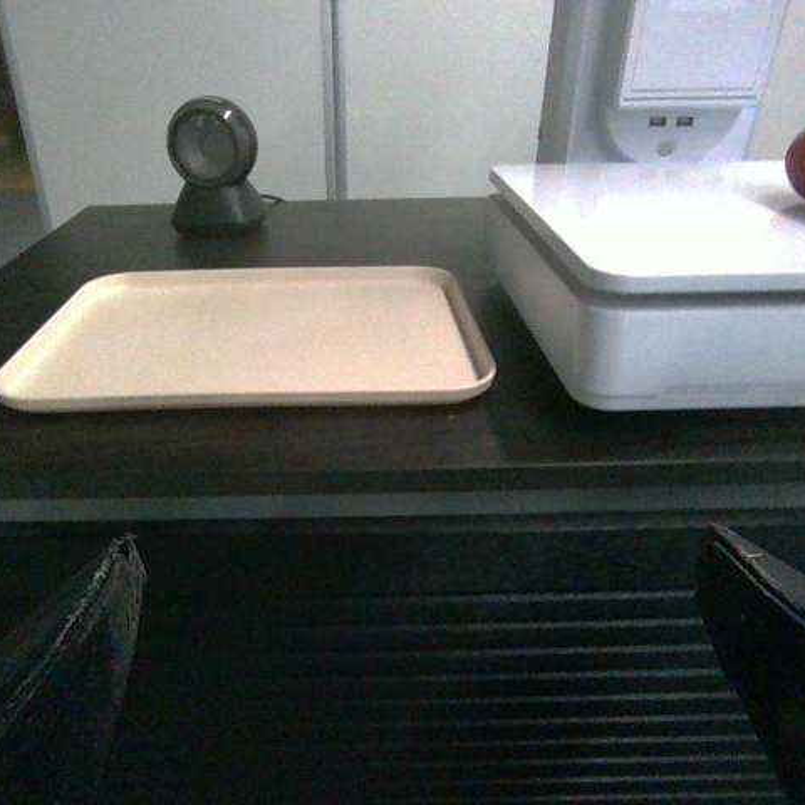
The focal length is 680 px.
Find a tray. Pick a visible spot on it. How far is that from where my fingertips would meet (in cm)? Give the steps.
Where the fingertips would meet: at (414, 569), depth ~ 10.0 cm
Tray: at (242, 337), depth ~ 48.3 cm
Forward = object depth - fingertip depth = 48.3 - 10.0 = 38.3 cm
Right of the fingertips ~ -9.0 cm
Down from the fingertips ~ -7.9 cm
Total distance = sqrt(forward**2 + right**2 + down**2) = sqrt(38.3**2 + (-9.0)**2 + (-7.9)**2) = 40.1 cm
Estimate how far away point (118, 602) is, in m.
0.092
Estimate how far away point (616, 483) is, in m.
0.338
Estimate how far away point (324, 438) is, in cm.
36.5
